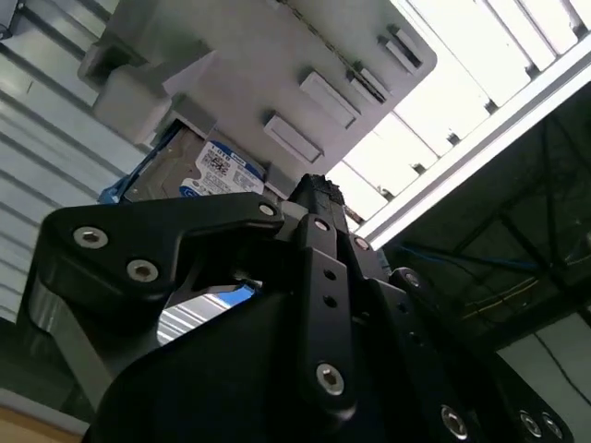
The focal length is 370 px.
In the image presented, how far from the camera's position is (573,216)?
51.94 inches

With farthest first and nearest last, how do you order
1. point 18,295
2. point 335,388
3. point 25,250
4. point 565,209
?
1. point 565,209
2. point 18,295
3. point 25,250
4. point 335,388

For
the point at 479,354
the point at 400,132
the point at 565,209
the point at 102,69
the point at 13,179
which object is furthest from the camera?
the point at 565,209

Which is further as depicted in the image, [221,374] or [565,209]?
[565,209]

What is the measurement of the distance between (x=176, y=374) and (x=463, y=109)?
335mm

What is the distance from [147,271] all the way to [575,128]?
1.454m

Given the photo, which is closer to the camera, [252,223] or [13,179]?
[252,223]

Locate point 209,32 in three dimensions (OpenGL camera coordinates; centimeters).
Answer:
(-6.6, 14.7, -28.6)

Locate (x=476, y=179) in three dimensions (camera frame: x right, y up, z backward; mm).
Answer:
(623, 138, -1247)

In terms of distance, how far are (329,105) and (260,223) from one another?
22.8 centimetres

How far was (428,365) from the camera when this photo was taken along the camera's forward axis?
0.077m

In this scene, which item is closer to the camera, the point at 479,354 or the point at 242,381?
the point at 242,381

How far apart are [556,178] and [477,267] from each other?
414mm

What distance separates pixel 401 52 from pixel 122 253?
26.4cm

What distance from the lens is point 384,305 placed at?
9.1cm

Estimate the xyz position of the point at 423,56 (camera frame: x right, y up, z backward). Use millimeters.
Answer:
(98, 123, -274)

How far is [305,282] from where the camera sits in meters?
0.085

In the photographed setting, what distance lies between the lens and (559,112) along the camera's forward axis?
1129 mm

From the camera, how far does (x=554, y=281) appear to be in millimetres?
1040

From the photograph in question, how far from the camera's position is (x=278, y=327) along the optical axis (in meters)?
0.080

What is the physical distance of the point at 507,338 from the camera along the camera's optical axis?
4.801ft

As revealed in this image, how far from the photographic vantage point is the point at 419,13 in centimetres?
28.3

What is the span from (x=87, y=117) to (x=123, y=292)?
329mm
